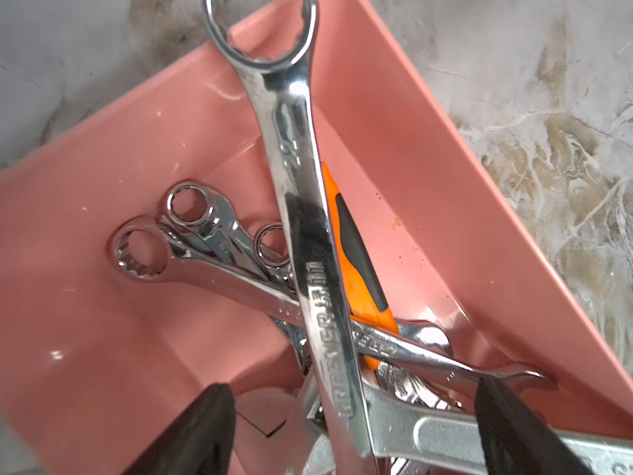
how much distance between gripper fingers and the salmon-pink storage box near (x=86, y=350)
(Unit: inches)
4.0 inches.

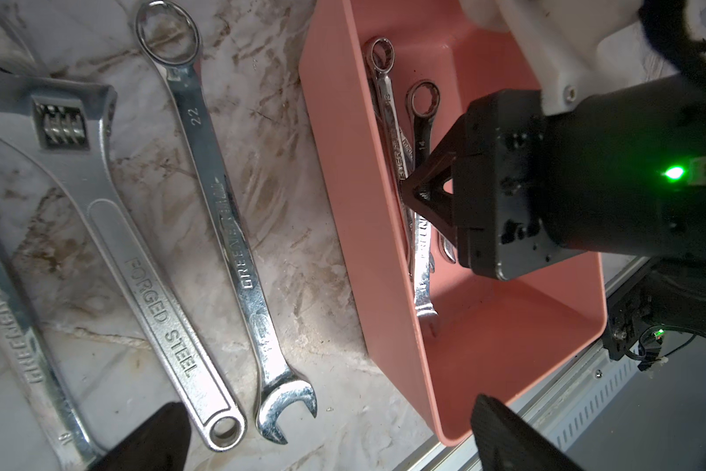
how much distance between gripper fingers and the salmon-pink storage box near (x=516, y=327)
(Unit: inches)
7.7 inches.

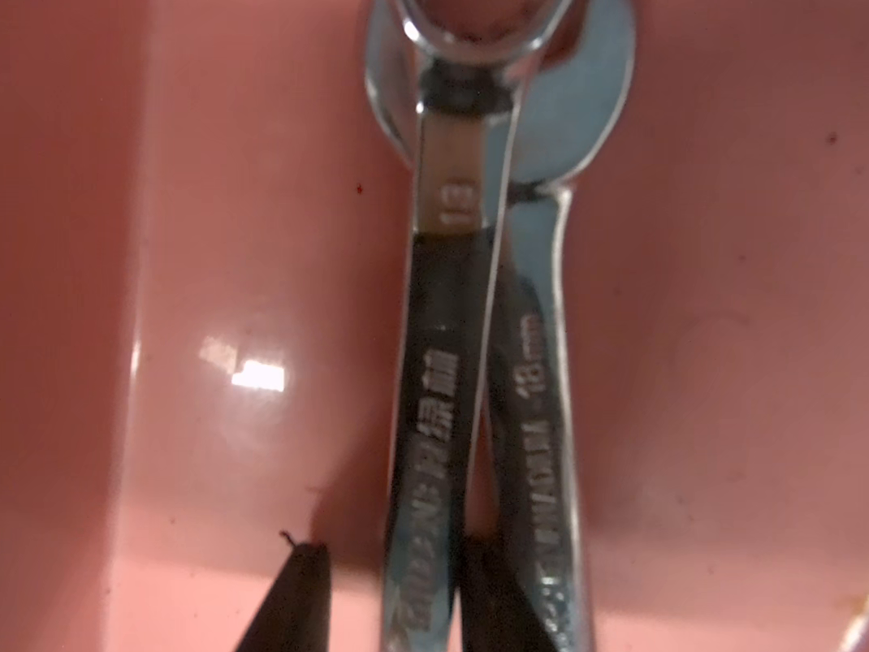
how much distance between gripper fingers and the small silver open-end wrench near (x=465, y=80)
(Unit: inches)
3.0 inches.

